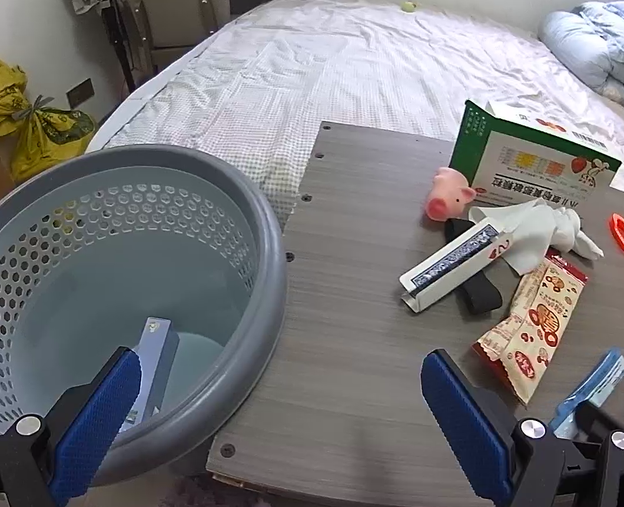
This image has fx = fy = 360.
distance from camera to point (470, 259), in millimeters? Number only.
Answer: 208
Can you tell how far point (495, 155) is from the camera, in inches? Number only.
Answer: 9
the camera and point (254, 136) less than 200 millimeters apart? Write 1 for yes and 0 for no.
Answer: 0
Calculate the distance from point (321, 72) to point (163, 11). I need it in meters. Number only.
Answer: 0.81
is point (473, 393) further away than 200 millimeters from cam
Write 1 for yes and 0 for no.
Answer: 0
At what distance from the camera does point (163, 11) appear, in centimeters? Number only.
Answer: 99
